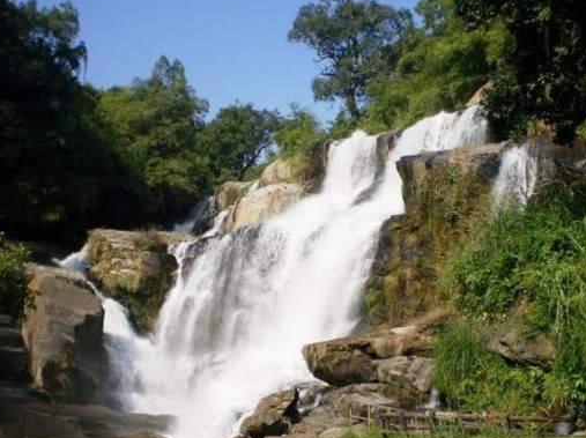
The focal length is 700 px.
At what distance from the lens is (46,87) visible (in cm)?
2667

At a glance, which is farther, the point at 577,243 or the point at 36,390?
the point at 36,390

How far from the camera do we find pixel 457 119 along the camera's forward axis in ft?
71.6

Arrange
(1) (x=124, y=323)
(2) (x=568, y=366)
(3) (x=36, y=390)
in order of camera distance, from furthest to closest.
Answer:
(1) (x=124, y=323)
(3) (x=36, y=390)
(2) (x=568, y=366)

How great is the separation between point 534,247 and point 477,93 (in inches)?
616

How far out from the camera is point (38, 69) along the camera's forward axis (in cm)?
2628

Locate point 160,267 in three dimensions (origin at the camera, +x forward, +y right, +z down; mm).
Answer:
(22531, -4271, 1562)

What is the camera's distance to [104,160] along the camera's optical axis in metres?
29.5

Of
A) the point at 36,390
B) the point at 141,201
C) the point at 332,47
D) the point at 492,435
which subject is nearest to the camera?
the point at 492,435

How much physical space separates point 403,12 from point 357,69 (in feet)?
15.9

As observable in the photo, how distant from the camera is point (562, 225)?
10980 millimetres

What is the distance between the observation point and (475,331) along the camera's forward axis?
10926mm

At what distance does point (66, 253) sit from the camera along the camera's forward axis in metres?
25.9

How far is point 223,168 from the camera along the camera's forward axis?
161 ft

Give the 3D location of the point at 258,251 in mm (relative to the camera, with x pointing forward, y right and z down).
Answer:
(20572, -1019, 953)

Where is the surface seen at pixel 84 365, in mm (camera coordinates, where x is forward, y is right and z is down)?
(17723, -5263, 3715)

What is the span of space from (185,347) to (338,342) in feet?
27.4

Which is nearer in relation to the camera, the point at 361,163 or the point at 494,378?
the point at 494,378

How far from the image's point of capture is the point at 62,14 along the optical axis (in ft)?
95.9

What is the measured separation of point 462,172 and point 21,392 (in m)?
11.2

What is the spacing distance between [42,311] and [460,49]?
1837cm

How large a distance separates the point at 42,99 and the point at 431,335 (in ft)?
63.1

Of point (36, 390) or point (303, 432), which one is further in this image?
point (36, 390)
